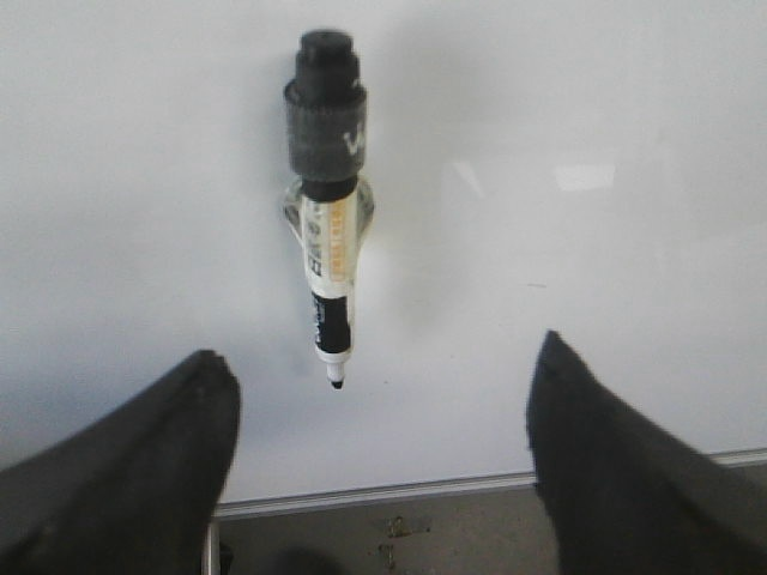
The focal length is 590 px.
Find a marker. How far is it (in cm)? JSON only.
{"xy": [328, 203], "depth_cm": 16.9}
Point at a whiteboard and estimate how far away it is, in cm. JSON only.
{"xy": [566, 168], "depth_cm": 20.0}
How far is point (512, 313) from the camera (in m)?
0.247
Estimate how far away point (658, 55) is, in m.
0.175
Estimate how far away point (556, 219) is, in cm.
21.4
